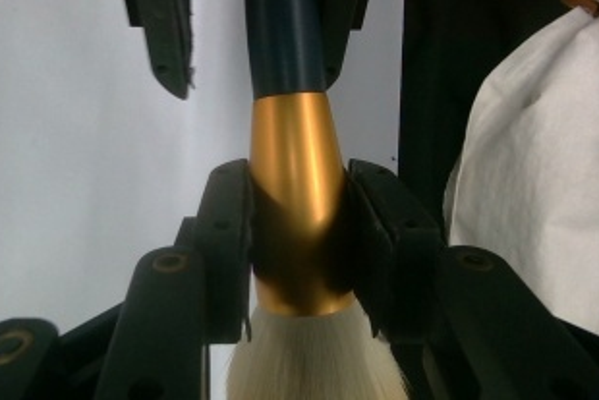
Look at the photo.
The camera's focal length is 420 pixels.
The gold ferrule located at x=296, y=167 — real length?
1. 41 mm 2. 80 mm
1
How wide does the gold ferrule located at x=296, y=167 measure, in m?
0.016 m.
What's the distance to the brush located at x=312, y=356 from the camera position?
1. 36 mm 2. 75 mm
2
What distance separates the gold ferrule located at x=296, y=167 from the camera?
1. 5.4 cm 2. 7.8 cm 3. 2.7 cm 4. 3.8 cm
2
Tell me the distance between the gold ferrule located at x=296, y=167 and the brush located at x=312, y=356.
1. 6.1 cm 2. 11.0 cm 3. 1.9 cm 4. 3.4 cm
4
